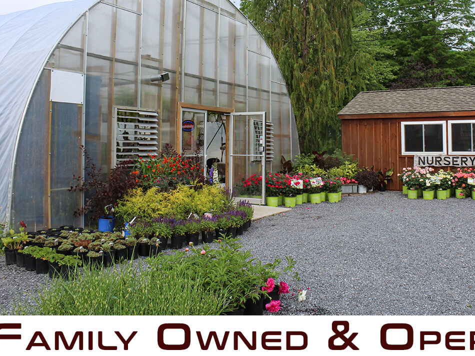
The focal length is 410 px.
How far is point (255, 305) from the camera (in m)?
3.193
